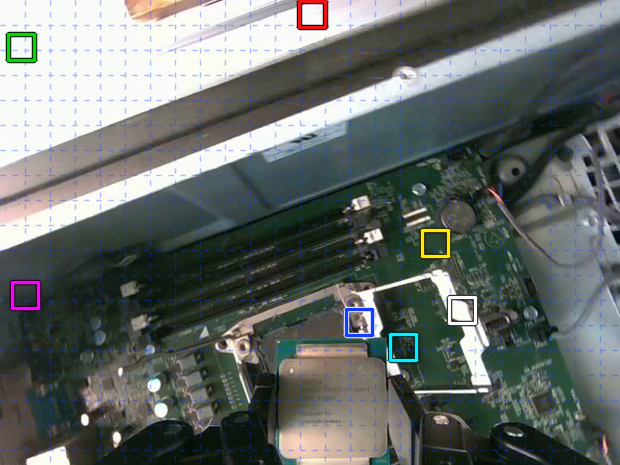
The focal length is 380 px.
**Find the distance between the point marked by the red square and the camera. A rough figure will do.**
11 inches

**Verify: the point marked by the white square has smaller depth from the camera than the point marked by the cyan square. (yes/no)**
yes

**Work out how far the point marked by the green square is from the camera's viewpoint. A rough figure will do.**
11 inches

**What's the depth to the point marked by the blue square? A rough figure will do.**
9 inches

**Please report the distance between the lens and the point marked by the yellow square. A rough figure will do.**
9 inches

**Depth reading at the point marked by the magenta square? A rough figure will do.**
8 inches

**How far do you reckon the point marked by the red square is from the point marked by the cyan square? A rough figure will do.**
9 inches

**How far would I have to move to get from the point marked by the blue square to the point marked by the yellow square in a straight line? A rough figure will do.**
3 inches

